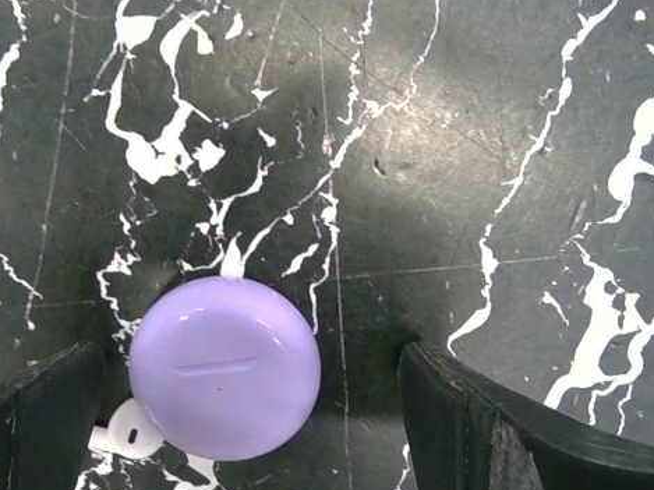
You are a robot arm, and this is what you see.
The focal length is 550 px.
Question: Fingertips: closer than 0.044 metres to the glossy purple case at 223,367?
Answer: Yes

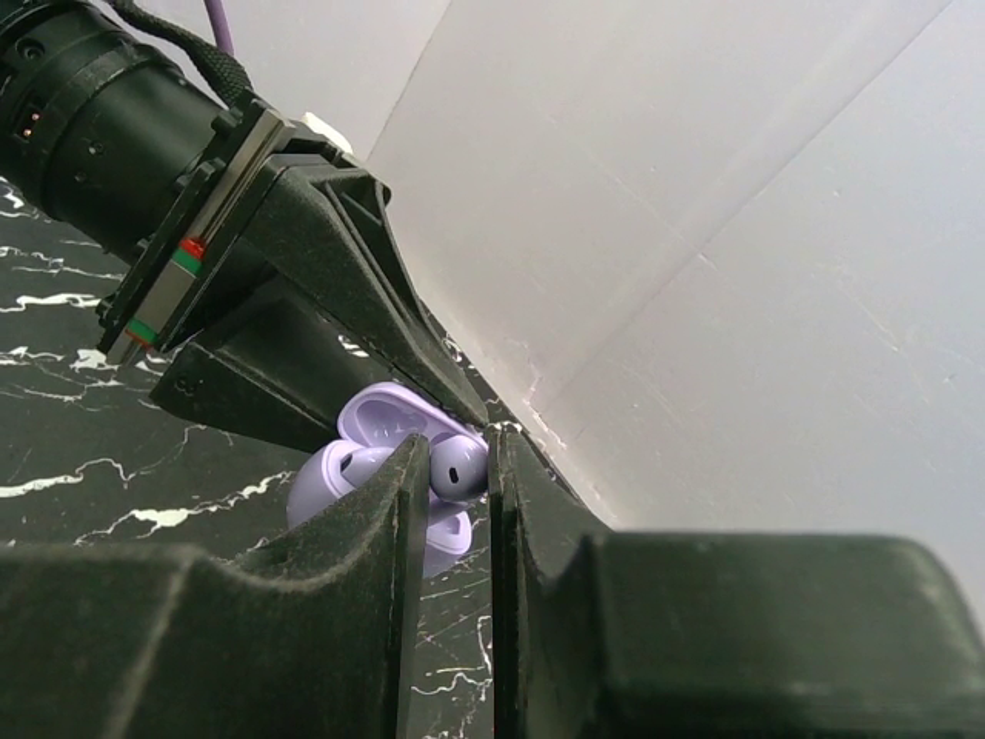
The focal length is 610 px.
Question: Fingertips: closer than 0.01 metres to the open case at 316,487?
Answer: No

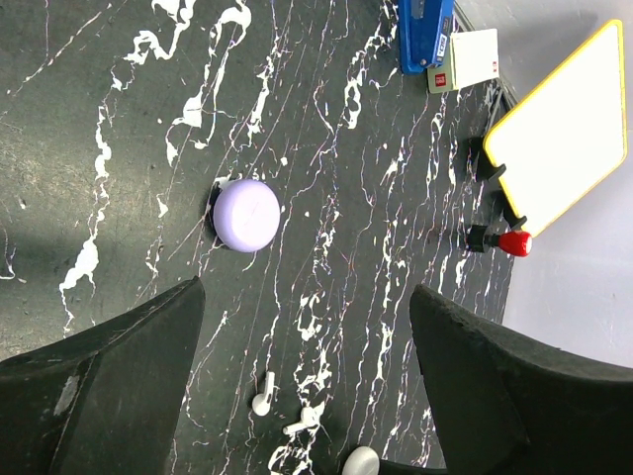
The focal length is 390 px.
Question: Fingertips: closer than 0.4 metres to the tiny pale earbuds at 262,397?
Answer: Yes

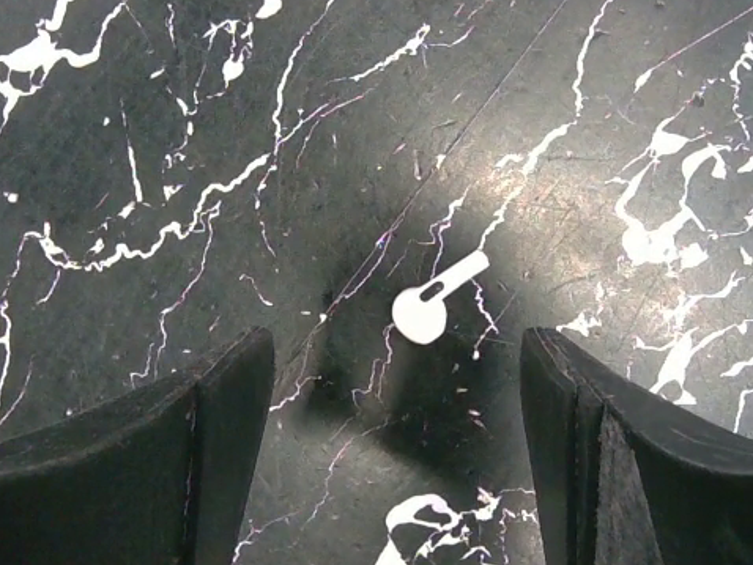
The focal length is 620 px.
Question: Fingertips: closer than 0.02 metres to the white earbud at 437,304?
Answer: No

